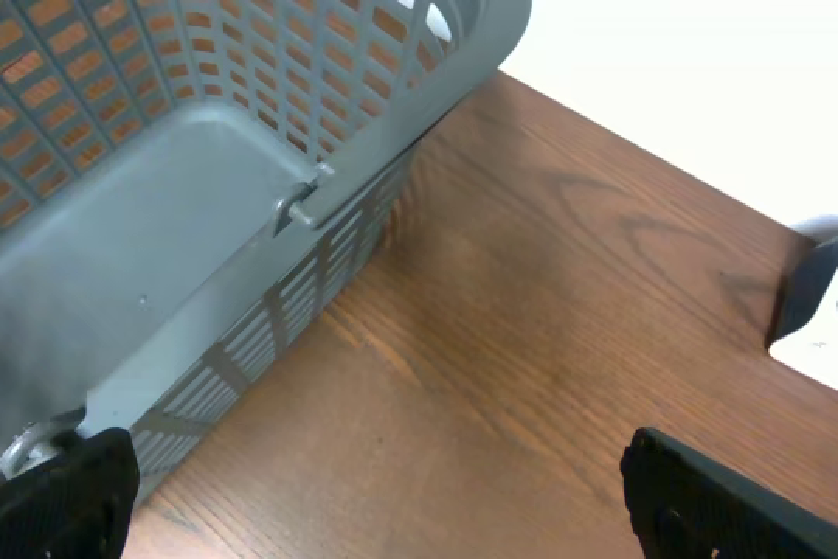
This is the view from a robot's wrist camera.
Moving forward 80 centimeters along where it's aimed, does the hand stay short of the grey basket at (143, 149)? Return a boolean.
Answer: false
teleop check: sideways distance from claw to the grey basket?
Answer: left 21.0 centimeters
